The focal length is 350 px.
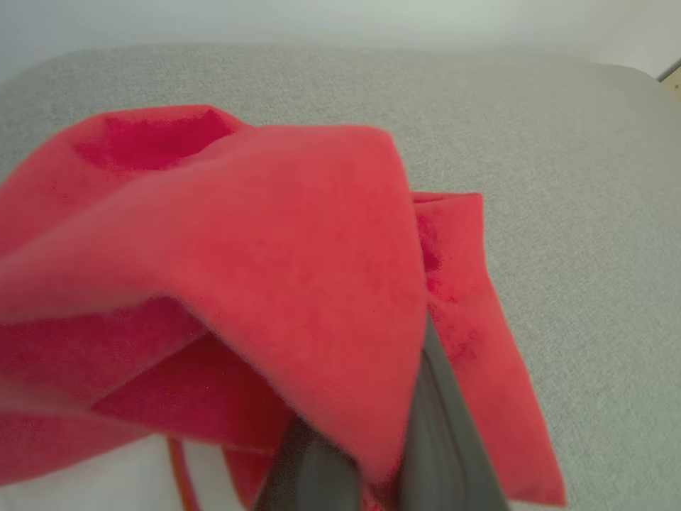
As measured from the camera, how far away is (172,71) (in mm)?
266

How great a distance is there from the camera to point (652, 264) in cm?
27.9

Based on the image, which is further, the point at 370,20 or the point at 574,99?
the point at 370,20

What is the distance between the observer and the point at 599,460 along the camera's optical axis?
18.3cm

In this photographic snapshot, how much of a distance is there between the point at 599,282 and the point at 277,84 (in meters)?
0.284

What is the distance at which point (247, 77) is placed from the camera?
10.53 inches

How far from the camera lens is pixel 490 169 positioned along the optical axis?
0.276 meters

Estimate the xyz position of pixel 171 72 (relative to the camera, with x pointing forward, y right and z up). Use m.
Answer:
(0.265, -0.119, 0.129)

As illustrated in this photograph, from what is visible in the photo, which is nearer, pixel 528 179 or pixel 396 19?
pixel 528 179

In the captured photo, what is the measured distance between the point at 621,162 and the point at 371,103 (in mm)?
265

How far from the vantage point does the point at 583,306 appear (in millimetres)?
242

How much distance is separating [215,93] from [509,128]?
240 mm

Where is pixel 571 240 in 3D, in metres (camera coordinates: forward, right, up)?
(0.267, 0.183, 0.013)

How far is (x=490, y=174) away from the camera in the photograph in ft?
0.897

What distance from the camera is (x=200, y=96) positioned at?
0.826ft

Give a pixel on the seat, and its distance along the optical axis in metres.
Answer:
(584,143), 0.331 metres

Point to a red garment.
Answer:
(228, 248)

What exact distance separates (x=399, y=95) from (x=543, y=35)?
0.537 meters

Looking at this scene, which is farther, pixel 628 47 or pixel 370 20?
pixel 628 47
